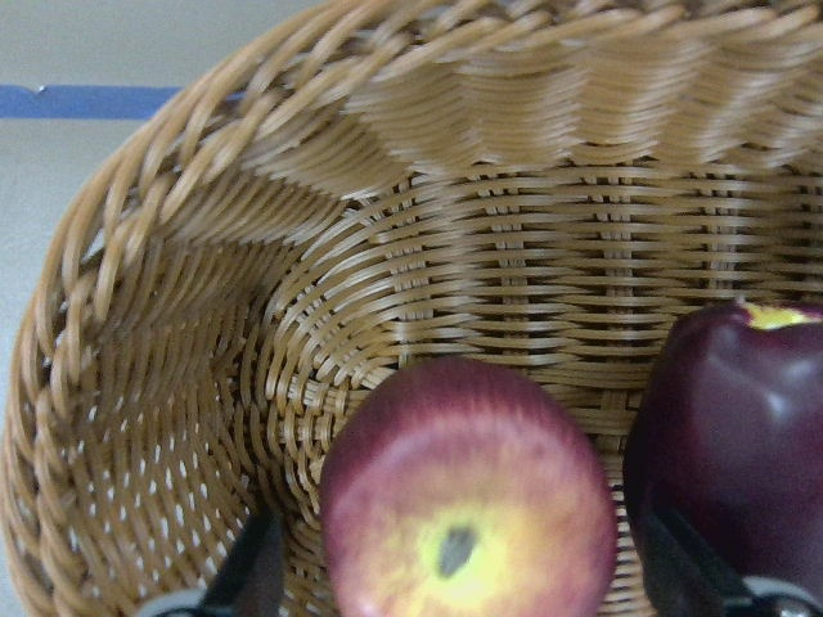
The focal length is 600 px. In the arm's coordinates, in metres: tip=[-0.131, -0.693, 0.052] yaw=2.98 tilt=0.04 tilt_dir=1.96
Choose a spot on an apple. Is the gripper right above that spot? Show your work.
Apple: at (467, 504)
Spot straight below the gripper: (458, 523)
Gap right in the picture ≈ 0.000 m
Gap up in the picture ≈ 0.020 m
Picture right, in the arm's axes = (cos(yaw), sin(yaw)) = (cos(2.98), sin(2.98)) = (-0.987, 0.161)
Picture up, in the arm's axes = (-sin(yaw), cos(yaw)) = (-0.161, -0.987)
Move = gap right * picture right + gap up * picture up = 0.000 * (-0.987, 0.161) + 0.020 * (-0.161, -0.987) = (-0.003, -0.020) m
Goal = tip + move = (-0.131, -0.693) + (-0.003, -0.020) = (-0.134, -0.713) m
Distance to move = sqrt((-0.003)^2 + (-0.020)^2) = 0.02022 m
Lined up (within 0.02 m)? 0.02022 >= 0.02, so no
